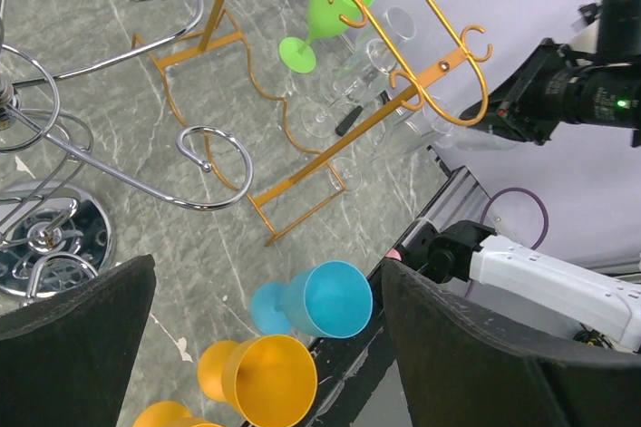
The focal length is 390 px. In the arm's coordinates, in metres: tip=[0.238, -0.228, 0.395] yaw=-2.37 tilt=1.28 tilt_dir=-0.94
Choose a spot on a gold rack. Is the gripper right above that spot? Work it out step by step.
Gold rack: pixel (461, 54)
Where the gripper would land: (140, 334)
Gap right in the image ~ 0.191 m
Gap up in the image ~ 0.217 m
Image right, in the arm's axes = (cos(yaw), sin(yaw)) = (cos(-2.37), sin(-2.37)) = (-0.717, -0.697)
Image up, in the arm's axes = (-sin(yaw), cos(yaw)) = (0.697, -0.717)
Move = gap right * image right + gap up * image up = 0.191 * (-0.717, -0.697) + 0.217 * (0.697, -0.717) = (0.014, -0.289) m
New position = tip + move = (0.238, -0.228) + (0.014, -0.289) = (0.252, -0.517) m
Distance to move = sqrt(0.014**2 + (-0.289)**2) = 0.289 m
Lined up (within 0.02 m)? 0.289 >= 0.02, so no
